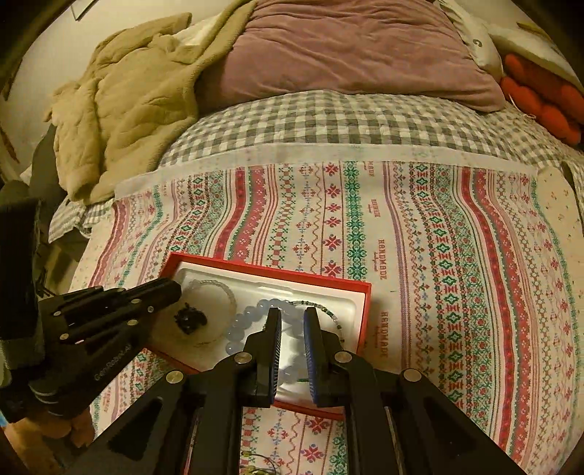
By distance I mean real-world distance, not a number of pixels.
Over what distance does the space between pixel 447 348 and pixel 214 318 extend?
20.1 cm

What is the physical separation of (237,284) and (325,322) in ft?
0.258

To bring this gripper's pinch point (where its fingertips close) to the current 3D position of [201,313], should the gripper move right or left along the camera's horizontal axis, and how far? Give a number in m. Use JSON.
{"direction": "left", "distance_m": 0.075}

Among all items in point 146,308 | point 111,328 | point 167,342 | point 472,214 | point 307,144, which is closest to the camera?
point 111,328

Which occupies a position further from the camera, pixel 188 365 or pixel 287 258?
pixel 287 258

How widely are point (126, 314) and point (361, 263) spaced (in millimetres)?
200

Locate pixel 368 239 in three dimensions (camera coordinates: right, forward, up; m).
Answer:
(0.076, 0.216, 0.017)

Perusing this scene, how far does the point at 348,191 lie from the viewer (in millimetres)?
267

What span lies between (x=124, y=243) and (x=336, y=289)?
0.377m

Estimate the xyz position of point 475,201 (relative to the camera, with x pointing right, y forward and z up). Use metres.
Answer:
(0.241, 0.219, 0.073)

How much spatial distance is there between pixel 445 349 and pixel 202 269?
0.745 ft

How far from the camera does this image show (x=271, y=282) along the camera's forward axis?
0.571 ft

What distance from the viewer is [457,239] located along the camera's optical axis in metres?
0.191

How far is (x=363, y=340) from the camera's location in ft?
0.443

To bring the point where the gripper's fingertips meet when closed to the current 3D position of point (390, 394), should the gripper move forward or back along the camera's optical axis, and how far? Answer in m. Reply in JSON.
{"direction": "back", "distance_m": 0.070}

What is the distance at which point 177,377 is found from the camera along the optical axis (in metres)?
0.060

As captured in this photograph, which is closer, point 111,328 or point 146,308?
point 111,328

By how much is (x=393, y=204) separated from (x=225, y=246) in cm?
20.3

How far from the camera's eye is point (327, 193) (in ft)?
0.897

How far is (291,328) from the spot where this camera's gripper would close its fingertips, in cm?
3.1

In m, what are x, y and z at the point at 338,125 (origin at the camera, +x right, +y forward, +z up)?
(0.067, 0.284, 0.192)

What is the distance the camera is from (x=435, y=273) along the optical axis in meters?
0.184

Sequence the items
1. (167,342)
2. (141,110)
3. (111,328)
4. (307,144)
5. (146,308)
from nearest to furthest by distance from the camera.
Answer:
(111,328) → (146,308) → (167,342) → (307,144) → (141,110)

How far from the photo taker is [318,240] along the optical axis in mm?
229

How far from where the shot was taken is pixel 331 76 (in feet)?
1.207

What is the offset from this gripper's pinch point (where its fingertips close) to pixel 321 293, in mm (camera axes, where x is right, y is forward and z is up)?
(20, 33, 9)

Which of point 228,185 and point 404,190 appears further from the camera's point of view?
point 228,185
